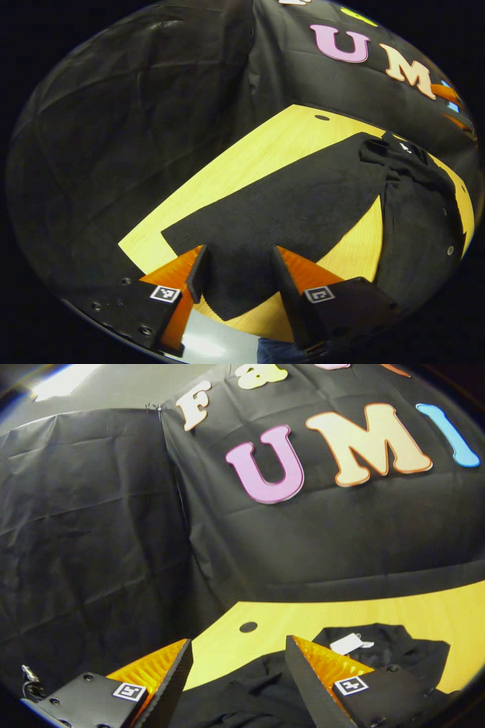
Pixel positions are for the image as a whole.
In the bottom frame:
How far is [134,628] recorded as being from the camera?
59.4 centimetres

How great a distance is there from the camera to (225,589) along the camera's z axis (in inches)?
37.78

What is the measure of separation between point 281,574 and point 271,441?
0.583m

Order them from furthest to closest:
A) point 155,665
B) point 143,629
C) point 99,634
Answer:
1. point 143,629
2. point 99,634
3. point 155,665

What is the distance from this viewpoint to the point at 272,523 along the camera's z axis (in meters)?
0.739

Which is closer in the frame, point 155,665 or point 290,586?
point 155,665

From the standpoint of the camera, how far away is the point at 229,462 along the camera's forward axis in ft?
2.399

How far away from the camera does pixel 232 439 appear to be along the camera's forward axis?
687 mm

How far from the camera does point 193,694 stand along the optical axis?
0.271 metres

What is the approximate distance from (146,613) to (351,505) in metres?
0.862

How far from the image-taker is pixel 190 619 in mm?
834

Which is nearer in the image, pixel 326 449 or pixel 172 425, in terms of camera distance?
pixel 326 449

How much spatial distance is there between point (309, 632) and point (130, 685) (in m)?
0.429

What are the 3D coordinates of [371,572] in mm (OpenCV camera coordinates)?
(458, 85, 589)

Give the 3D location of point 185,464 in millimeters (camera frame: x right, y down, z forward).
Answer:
(-262, -450, 853)

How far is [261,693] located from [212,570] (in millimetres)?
743

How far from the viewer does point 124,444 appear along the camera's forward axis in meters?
0.711
